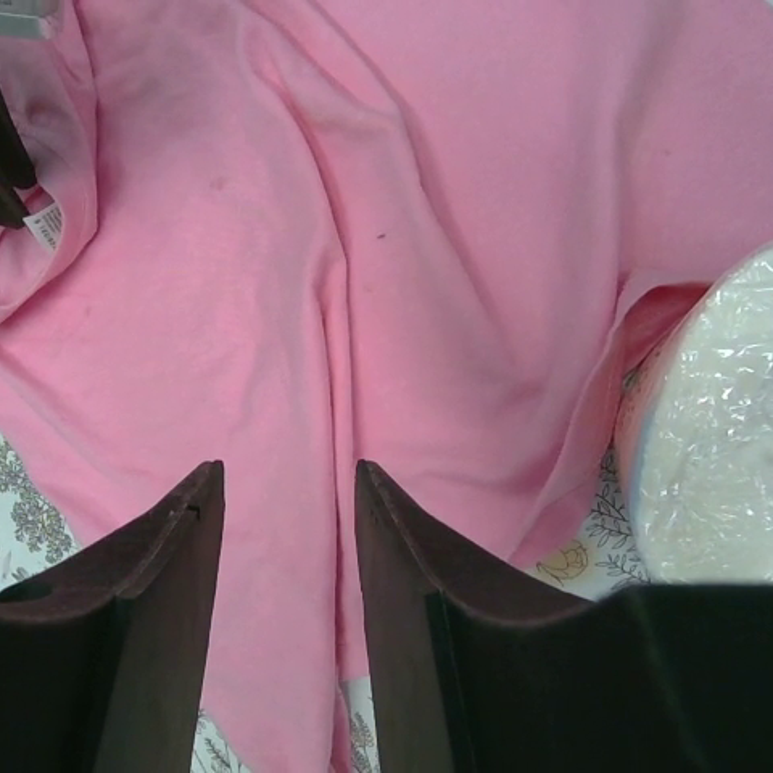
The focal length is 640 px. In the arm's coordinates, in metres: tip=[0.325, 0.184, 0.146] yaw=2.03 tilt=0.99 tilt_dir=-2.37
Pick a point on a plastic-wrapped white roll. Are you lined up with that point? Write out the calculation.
Plastic-wrapped white roll: at (714, 419)
Going straight down, the gripper lands at: (419, 454)
Gap right in the picture ≈ 0.089 m
Gap up in the picture ≈ 0.014 m
Picture right, in the arm's axes = (cos(yaw), sin(yaw)) = (cos(2.03), sin(2.03)) = (-0.443, 0.896)
Picture up, in the arm's axes = (-sin(yaw), cos(yaw)) = (-0.896, -0.443)
Move = gap right × picture right + gap up × picture up = 0.089 × (-0.443, 0.896) + 0.014 × (-0.896, -0.443) = (-0.052, 0.074) m
Target = tip + move = (0.325, 0.184) + (-0.052, 0.074) = (0.273, 0.258) m
Length of the move = √((-0.052)² + 0.074²) = 0.090 m
Lined up (within 0.02 m)? 0.090 ≥ 0.02, so no
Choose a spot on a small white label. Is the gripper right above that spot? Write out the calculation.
Small white label: at (44, 224)
Going straight down, the gripper lands at: (419, 454)
Gap right in the picture ≈ -0.184 m
Gap up in the picture ≈ 0.113 m
Picture right, in the arm's axes = (cos(yaw), sin(yaw)) = (cos(2.03), sin(2.03)) = (-0.443, 0.896)
Picture up, in the arm's axes = (-sin(yaw), cos(yaw)) = (-0.896, -0.443)
Move = gap right × picture right + gap up × picture up = -0.184 × (-0.443, 0.896) + 0.113 × (-0.896, -0.443) = (-0.020, -0.215) m
Target = tip + move = (0.325, 0.184) + (-0.020, -0.215) = (0.305, -0.031) m
Length of the move = √((-0.020)² + (-0.215)²) = 0.216 m
Lined up (within 0.02 m)? 0.216 ≥ 0.02, so no
